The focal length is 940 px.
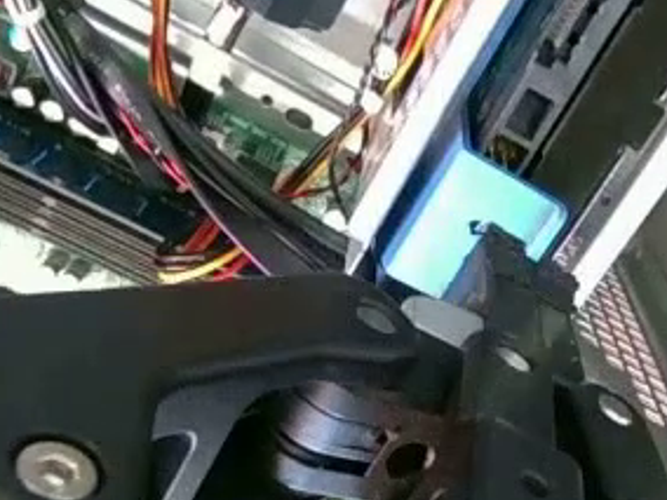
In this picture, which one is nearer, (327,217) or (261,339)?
(261,339)

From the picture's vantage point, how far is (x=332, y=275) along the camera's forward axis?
0.389 ft

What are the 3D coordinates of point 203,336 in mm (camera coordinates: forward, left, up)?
(97, 13, -9)

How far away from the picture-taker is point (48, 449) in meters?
0.074

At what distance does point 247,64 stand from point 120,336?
8.95 inches

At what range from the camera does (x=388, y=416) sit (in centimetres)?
10.9

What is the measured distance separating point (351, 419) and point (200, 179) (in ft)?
0.475

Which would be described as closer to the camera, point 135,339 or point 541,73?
point 135,339

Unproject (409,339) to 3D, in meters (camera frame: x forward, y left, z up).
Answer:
(0.114, -0.009, -0.011)

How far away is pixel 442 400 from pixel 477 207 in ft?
0.178

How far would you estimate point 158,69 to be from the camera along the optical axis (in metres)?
0.260

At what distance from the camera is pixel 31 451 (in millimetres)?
73

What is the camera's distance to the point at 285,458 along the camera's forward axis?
11.0cm

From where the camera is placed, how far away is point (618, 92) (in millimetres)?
156

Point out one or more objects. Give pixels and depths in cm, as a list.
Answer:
- disk (452, 226): 16.3 cm

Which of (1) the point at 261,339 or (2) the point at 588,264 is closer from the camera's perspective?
(1) the point at 261,339

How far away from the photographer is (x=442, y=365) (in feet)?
0.382

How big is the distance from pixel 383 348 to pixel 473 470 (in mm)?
25
